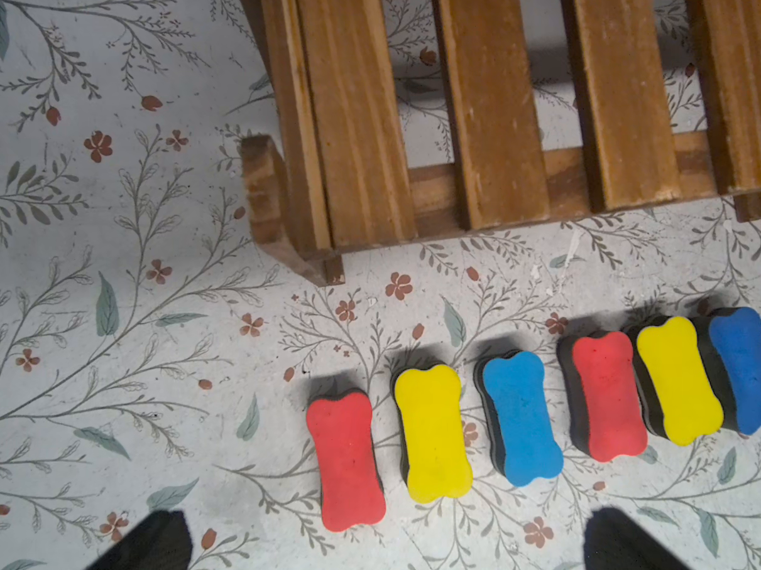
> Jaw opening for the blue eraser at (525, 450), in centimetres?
Something like 3.5 cm.
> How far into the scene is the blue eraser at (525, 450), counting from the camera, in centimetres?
It's roughly 24.4 cm from the lens.
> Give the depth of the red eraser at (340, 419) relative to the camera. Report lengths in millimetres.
The depth is 236 mm.
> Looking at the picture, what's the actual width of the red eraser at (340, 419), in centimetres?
I'd say 3.1 cm.
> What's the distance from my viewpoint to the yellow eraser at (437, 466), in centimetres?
Looks like 23.9 cm.
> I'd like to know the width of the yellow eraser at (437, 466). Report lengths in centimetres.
roughly 3.3 cm
